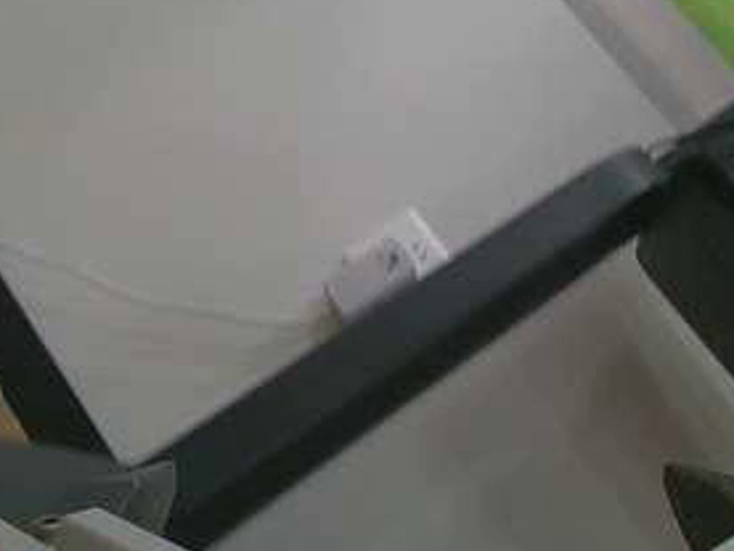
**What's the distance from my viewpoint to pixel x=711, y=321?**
Pixel x=711, y=321 lies at roughly 34.4 inches from the camera.

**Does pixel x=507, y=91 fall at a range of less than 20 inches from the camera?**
No.

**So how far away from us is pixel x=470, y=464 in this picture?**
The camera is separated from pixel x=470, y=464 by 37.7 inches.

